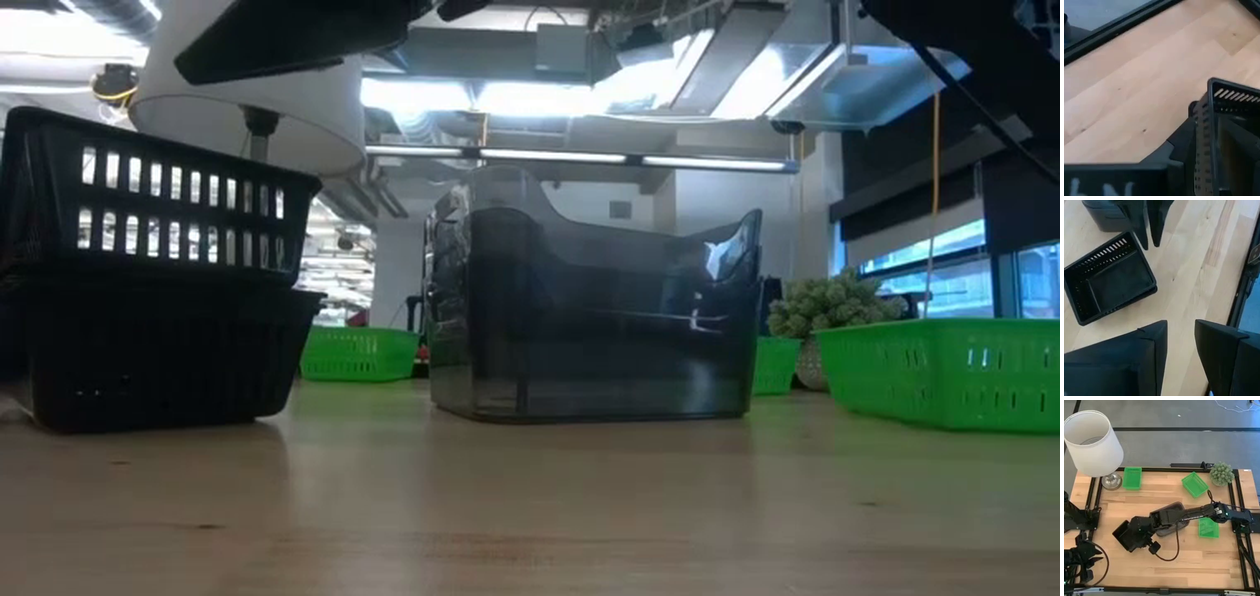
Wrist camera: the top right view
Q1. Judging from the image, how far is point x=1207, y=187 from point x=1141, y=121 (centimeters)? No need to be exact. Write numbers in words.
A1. thirteen centimetres

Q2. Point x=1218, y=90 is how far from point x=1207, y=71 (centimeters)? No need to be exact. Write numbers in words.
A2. ten centimetres

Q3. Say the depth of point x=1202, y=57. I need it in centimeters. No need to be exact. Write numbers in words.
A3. twenty-nine centimetres

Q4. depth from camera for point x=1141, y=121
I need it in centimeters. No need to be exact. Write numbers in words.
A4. twenty-five centimetres

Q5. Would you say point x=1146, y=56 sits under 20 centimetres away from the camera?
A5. nope

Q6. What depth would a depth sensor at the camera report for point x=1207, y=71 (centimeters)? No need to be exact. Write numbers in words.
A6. twenty-eight centimetres

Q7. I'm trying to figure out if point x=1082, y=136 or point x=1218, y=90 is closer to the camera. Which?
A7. point x=1218, y=90

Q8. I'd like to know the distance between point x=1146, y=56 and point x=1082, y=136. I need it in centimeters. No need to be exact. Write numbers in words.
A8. fourteen centimetres

